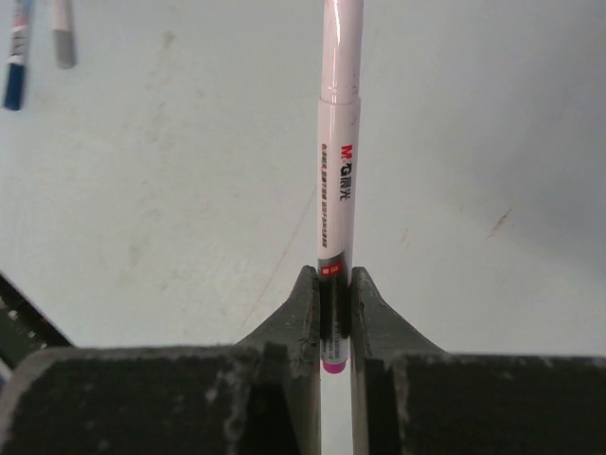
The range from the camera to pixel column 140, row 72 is 13.4 inches.
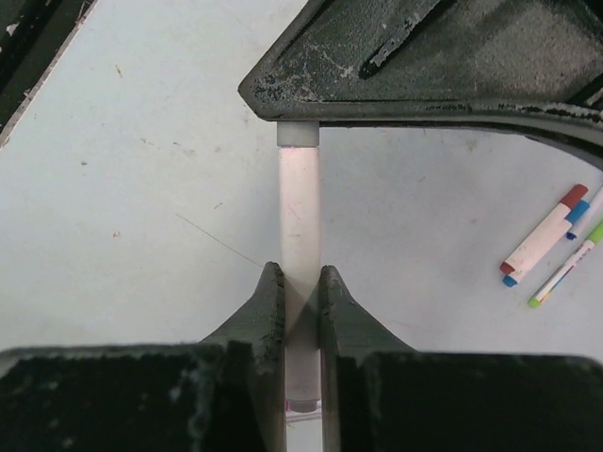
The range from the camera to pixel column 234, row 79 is 9.7 inches.
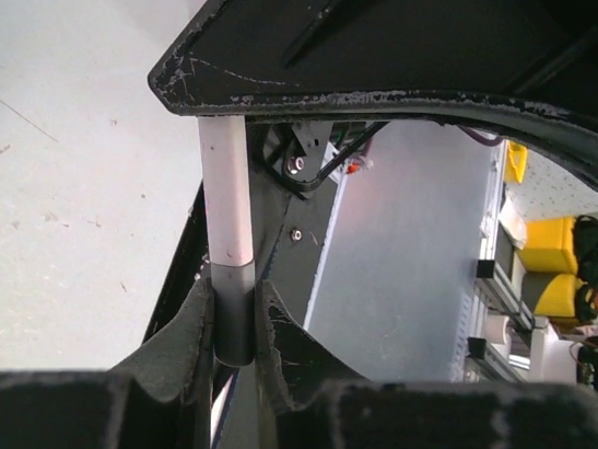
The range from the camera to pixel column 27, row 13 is 8.6 inches.
